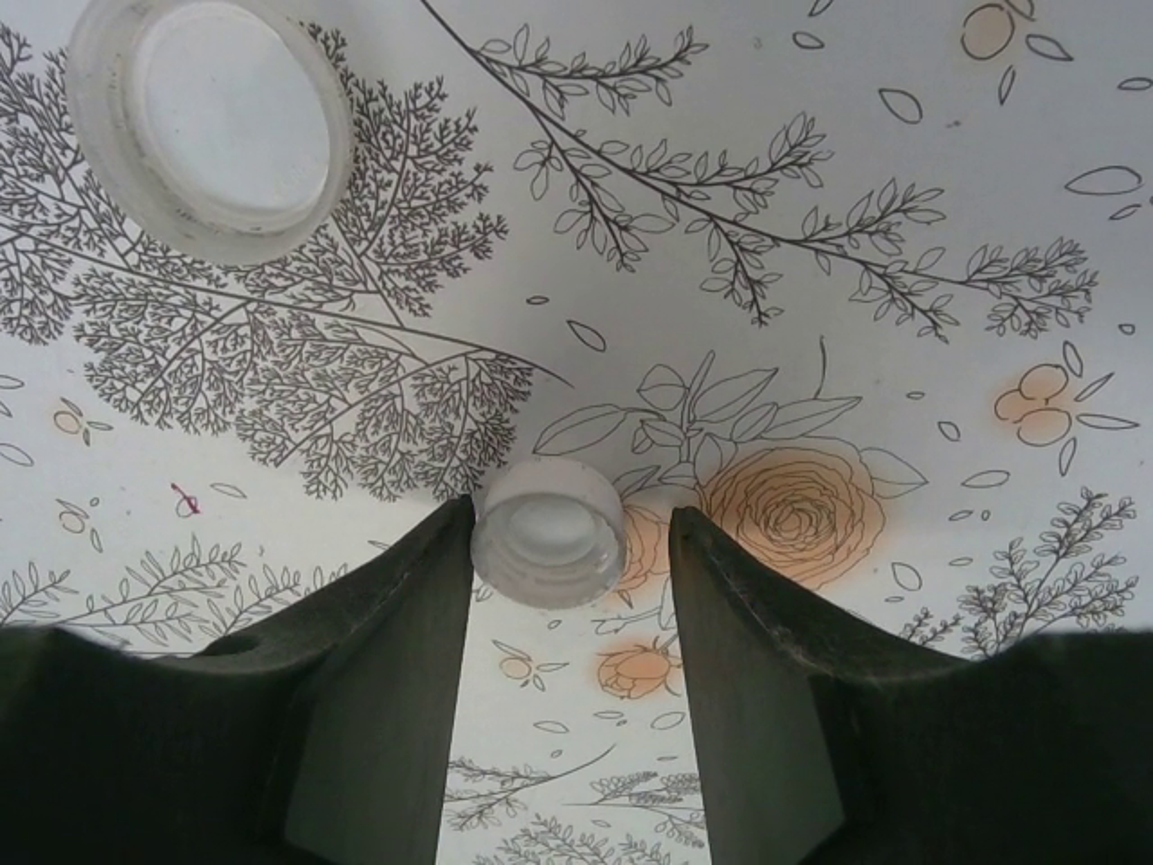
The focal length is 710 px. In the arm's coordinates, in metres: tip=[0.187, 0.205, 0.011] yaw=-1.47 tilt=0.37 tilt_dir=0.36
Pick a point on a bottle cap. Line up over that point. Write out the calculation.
Bottle cap: at (550, 528)
Where the gripper would land: (571, 520)
Gap right in the image: about -0.003 m
Gap up in the image: about 0.000 m
Image right, in the arm's axes = (cos(yaw), sin(yaw)) = (cos(-1.47), sin(-1.47)) = (0.101, -0.995)
Image up, in the arm's axes = (-sin(yaw), cos(yaw)) = (0.995, 0.101)
Move = gap right * image right + gap up * image up = -0.003 * (0.101, -0.995) + 0.000 * (0.995, 0.101) = (0.000, 0.003) m
Target = tip + move = (0.187, 0.205) + (0.000, 0.003) = (0.187, 0.208) m
Distance to move = sqrt(0.000^2 + 0.003^2) = 0.003 m
Lined up already (within 0.02 m)? 0.003 < 0.02, so yes
